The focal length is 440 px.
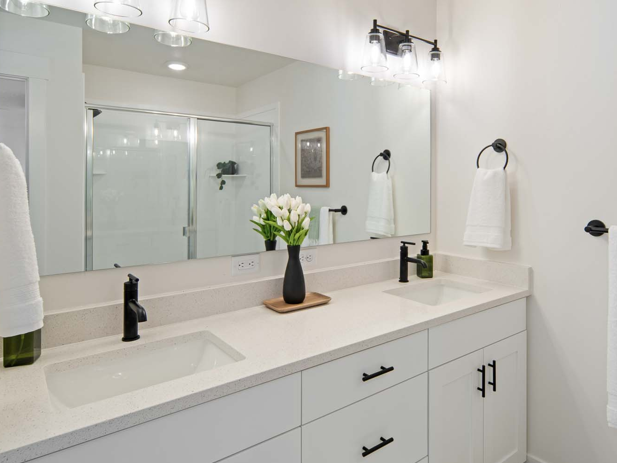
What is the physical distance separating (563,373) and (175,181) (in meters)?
1.82

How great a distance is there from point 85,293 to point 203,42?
96 centimetres

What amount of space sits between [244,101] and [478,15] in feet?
4.38

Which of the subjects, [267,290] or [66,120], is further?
[267,290]

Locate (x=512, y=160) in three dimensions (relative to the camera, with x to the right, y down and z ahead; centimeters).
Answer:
(99, -34, 203)

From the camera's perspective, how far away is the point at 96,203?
57.6 inches

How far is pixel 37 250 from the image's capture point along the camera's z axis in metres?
1.37

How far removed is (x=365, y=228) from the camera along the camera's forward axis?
216 cm

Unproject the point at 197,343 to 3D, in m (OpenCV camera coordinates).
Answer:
(-0.36, 0.37, 1.46)

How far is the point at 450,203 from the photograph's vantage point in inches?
92.8

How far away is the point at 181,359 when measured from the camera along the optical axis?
1.43 meters

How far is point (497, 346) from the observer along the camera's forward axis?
5.97ft

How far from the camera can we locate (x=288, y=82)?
187cm

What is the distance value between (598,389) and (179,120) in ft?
6.52

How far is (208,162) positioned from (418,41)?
1.39m

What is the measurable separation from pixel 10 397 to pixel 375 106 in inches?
72.3

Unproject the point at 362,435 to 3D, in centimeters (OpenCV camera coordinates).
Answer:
(17, 65, 135)

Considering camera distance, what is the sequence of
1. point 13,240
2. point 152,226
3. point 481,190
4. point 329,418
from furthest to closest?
point 481,190 → point 152,226 → point 329,418 → point 13,240

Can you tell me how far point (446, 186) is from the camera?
2376 mm

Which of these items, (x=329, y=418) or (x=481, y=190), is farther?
(x=481, y=190)

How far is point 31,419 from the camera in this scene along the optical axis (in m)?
0.96

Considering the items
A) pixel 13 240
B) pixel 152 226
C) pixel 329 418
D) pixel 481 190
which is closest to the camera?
pixel 13 240

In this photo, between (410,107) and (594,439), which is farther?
(410,107)
